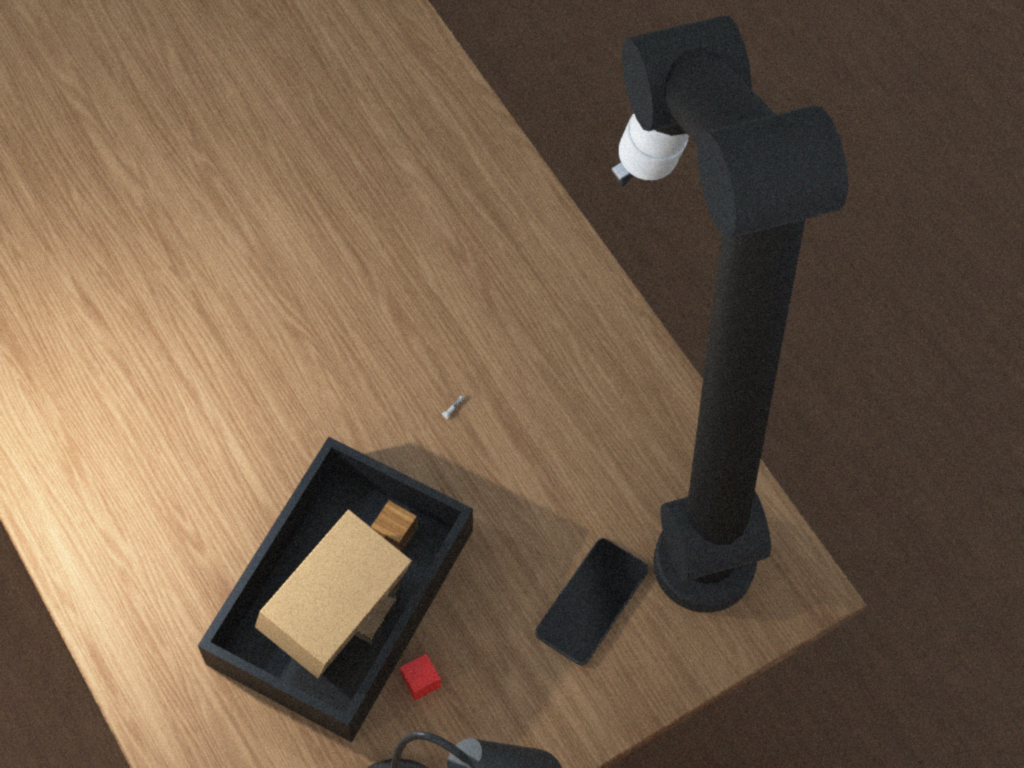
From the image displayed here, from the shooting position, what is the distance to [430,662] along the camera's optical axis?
6.969 feet

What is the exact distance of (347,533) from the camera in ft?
6.860

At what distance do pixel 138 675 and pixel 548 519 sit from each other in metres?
0.529

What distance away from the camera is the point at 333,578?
6.786 ft

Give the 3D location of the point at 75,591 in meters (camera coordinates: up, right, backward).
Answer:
(-0.251, -0.528, -2.189)

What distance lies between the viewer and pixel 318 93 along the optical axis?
98.85 inches

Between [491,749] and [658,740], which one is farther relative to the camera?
[658,740]

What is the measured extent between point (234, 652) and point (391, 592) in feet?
0.659

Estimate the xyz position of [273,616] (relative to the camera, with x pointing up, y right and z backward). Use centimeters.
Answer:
(-26.2, -26.9, -203.9)

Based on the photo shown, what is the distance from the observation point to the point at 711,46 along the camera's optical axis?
1.755m

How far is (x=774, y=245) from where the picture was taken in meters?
1.605

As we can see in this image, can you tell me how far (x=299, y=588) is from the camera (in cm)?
205.6

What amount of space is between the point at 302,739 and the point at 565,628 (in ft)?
1.108

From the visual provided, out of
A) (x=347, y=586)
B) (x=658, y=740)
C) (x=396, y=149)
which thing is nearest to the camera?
(x=347, y=586)

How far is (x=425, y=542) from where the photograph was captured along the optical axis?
222.3cm

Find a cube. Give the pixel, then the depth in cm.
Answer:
(420, 677), 211.6 cm

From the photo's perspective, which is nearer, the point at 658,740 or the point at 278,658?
the point at 278,658

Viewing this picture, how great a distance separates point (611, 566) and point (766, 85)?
1.573 meters
